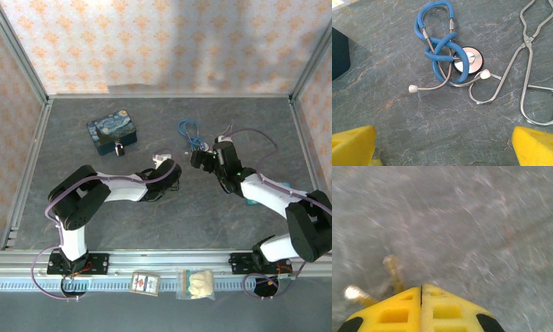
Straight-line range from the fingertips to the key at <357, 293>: 3 cm.
